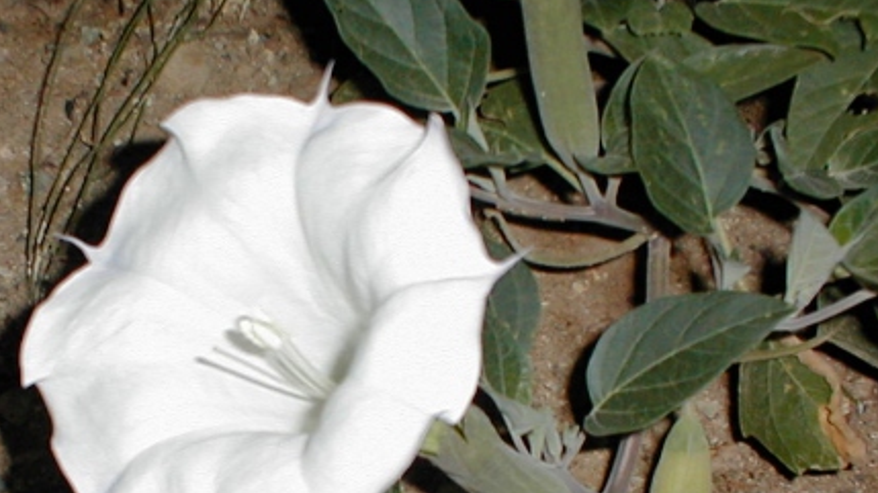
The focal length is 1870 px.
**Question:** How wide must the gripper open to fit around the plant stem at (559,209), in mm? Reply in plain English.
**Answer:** Approximately 6 millimeters.

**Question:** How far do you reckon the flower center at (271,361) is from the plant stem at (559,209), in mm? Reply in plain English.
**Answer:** That's roughly 144 millimeters.

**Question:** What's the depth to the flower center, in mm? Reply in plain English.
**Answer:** The depth is 479 millimeters.

